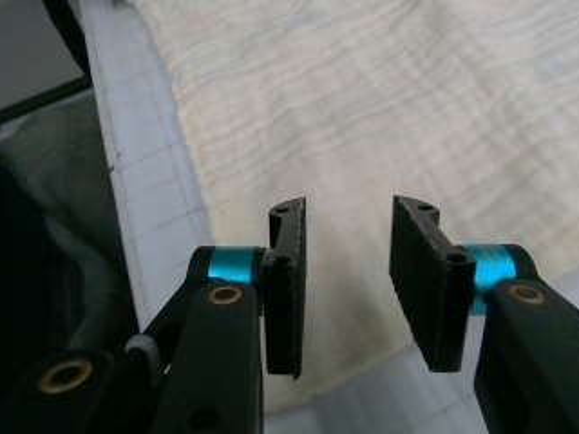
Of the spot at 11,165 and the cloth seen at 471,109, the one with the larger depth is the spot at 11,165.
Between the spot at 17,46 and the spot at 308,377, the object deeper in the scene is the spot at 17,46.
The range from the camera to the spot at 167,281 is 140 millimeters.
